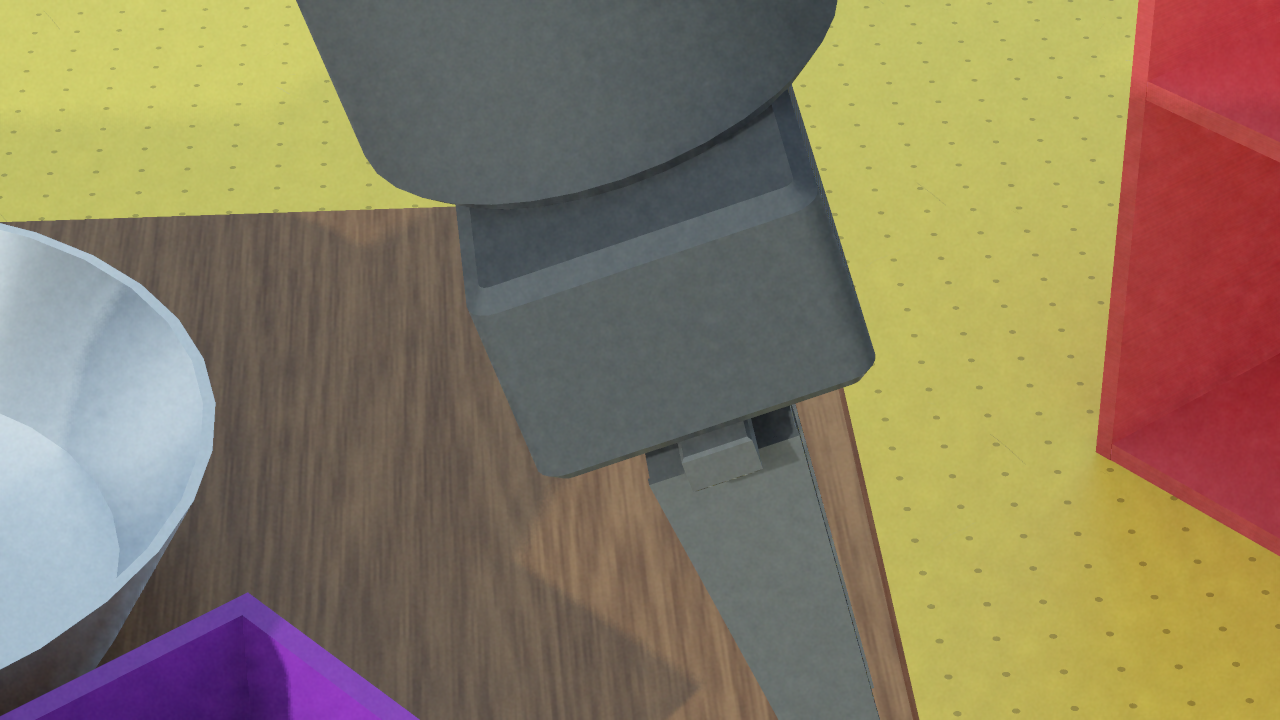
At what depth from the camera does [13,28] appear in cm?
247.5

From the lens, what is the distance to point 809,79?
7.872 ft

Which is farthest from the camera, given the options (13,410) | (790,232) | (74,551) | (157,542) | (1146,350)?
(1146,350)

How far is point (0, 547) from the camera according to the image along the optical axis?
2.554ft

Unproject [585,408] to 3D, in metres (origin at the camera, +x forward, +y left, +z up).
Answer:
(0.411, 0.007, -0.006)

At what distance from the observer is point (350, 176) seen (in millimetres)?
2269

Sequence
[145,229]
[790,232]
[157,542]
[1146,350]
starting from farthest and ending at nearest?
[1146,350] > [145,229] > [157,542] > [790,232]

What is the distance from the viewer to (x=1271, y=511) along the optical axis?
1.89m

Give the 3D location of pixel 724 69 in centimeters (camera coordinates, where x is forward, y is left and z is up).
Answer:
(40.5, -1.1, 3.8)

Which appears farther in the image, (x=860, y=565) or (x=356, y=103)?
(x=860, y=565)

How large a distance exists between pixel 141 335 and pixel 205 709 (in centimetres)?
13.5

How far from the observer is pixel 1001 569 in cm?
185.9

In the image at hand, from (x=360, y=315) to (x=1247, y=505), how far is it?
111.5cm

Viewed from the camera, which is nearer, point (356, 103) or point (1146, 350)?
point (356, 103)

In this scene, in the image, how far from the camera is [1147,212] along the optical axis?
1.87 m

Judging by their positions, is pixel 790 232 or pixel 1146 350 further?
pixel 1146 350

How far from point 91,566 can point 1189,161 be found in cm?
121.4

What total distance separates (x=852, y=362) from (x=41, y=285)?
455 mm

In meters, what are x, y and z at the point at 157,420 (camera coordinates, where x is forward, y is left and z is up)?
(0.783, 0.122, -0.015)

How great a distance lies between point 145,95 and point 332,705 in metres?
1.75

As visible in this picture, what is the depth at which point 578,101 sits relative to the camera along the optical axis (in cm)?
40.0

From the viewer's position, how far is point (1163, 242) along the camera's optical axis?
74.60 inches

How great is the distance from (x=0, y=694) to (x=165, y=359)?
130 millimetres
